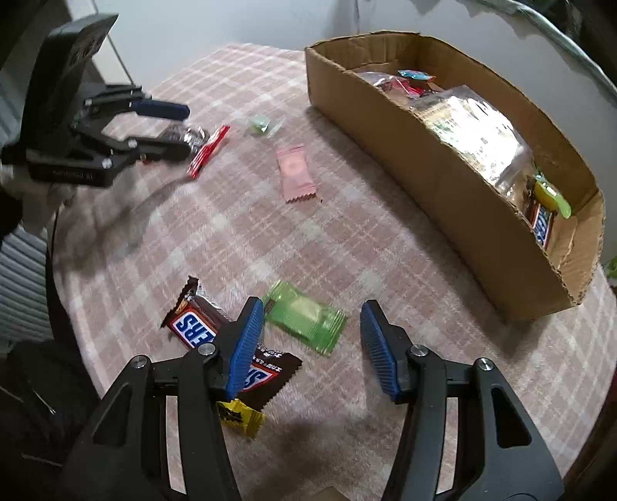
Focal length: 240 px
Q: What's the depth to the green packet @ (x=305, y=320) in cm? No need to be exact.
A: 12
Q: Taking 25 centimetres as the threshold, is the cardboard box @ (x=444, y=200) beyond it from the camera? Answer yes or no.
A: No
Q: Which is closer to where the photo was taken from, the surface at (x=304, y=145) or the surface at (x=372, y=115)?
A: surface at (x=372, y=115)
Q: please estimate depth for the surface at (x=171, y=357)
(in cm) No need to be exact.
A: 12
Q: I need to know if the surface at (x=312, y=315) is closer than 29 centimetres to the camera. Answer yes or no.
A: Yes
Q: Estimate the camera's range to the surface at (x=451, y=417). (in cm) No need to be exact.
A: 9
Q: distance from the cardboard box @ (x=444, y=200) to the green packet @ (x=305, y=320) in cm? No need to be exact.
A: 10
